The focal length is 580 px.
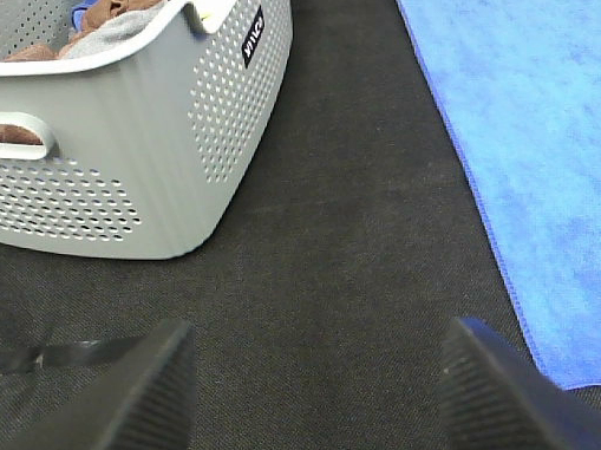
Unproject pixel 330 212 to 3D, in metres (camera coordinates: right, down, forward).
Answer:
(0.024, -0.011, 0.472)

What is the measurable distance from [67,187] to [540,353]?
326mm

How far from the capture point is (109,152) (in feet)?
1.167

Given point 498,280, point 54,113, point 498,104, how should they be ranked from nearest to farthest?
1. point 54,113
2. point 498,280
3. point 498,104

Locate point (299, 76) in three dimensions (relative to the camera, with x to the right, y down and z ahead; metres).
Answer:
(-0.001, -0.151, 0.588)

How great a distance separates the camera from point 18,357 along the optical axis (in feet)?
1.371

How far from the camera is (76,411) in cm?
8.4

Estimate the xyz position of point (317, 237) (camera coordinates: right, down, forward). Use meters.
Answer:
(0.013, 0.010, 0.456)

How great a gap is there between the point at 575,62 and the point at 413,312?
0.321m

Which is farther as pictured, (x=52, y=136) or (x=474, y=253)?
(x=474, y=253)

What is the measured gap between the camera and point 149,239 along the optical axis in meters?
0.426

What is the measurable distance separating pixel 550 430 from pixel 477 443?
29 mm

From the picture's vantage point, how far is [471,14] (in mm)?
622

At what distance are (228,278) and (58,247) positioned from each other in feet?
0.436

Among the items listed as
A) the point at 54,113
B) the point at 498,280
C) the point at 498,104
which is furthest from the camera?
the point at 498,104

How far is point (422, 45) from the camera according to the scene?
595mm

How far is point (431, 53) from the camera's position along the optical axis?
585mm

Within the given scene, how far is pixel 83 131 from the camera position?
342 mm

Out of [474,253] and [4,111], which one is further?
[474,253]

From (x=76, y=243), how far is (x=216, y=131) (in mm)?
136

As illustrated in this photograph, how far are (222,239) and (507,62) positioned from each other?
0.331 meters

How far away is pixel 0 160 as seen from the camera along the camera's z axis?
0.375m
